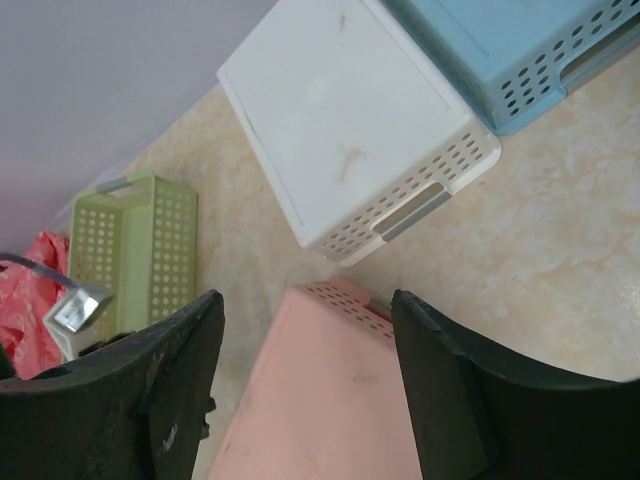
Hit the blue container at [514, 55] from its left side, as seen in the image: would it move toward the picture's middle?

no

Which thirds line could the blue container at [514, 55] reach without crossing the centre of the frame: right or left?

right

